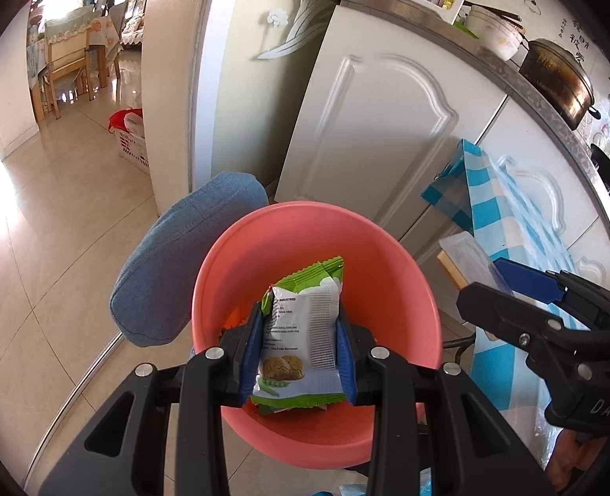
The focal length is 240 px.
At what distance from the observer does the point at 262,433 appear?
10.6cm

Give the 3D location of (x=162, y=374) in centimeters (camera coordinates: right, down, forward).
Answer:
(-5.0, 4.5, 6.6)

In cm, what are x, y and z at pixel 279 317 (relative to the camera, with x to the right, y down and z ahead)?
(-1.0, 2.9, 9.7)

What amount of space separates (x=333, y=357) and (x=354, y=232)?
0.542ft

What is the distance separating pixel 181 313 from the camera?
226 millimetres

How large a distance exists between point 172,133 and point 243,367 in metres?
0.50

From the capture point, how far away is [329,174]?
0.63 meters

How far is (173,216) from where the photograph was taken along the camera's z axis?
211 millimetres

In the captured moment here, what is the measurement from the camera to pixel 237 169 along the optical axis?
0.65 meters

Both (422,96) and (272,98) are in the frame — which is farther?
(272,98)

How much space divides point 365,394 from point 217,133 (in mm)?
554

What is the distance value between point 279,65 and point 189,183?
0.36 meters

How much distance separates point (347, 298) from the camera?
30.6 centimetres

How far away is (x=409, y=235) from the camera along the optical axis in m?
0.63

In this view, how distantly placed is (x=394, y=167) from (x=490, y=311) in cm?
51.8

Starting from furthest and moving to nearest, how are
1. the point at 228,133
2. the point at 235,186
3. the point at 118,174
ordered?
the point at 118,174, the point at 228,133, the point at 235,186

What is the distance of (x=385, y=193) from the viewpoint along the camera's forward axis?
1.919 ft

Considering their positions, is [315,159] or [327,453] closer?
[327,453]

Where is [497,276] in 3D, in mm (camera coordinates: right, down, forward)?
(126, 19, 121)

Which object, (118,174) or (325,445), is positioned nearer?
(325,445)

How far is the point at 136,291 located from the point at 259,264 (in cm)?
13.3

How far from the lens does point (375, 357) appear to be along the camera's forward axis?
7.4 centimetres

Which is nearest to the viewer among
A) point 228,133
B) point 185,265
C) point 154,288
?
point 154,288
